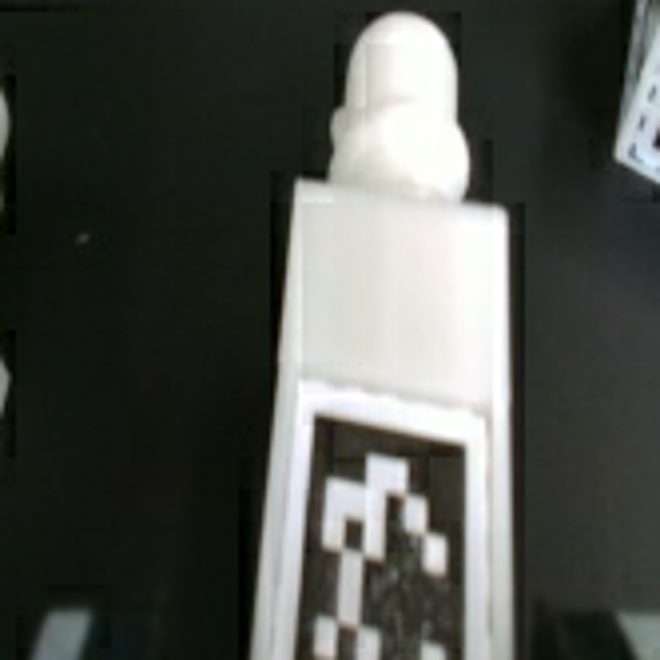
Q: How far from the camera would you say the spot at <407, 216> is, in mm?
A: 91 millimeters
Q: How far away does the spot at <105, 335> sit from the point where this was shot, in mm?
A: 119 millimeters
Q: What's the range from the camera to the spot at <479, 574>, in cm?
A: 7.7 centimeters
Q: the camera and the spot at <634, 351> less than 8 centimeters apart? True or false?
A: false
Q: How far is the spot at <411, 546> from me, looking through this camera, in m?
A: 0.077 meters
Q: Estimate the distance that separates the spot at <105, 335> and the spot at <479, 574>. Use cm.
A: 7.6 centimeters
